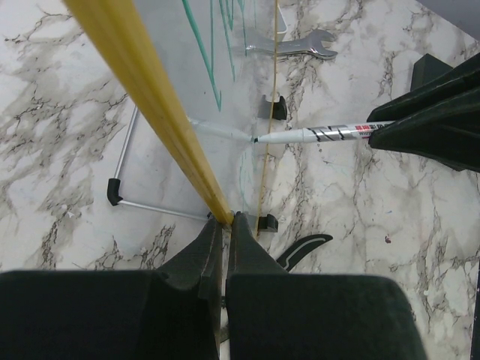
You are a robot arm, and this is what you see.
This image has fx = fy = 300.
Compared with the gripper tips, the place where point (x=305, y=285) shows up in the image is lower.
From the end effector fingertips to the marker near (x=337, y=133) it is 9.0 cm.
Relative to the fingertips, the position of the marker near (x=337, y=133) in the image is higher.
